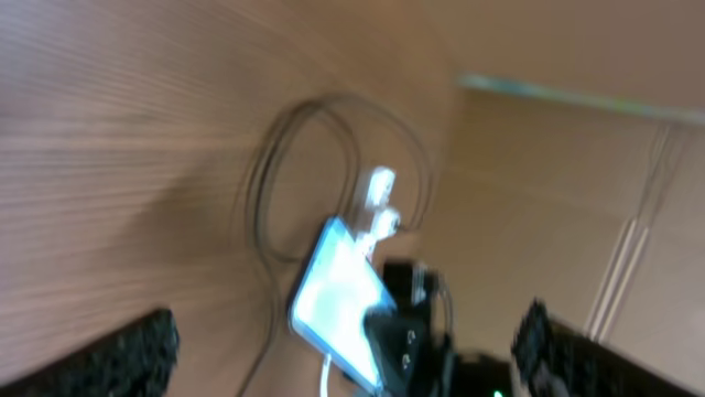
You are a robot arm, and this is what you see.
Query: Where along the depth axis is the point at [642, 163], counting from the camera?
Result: It's about 71.6 centimetres away.
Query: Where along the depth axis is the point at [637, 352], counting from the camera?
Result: It's about 71.6 centimetres away.
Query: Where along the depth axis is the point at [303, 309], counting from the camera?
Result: It's about 20.6 centimetres away.
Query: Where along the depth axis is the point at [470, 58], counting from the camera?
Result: It's about 71.4 centimetres away.
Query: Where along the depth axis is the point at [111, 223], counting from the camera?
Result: It's about 25.2 centimetres away.
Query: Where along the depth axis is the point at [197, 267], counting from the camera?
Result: It's about 33.2 centimetres away.
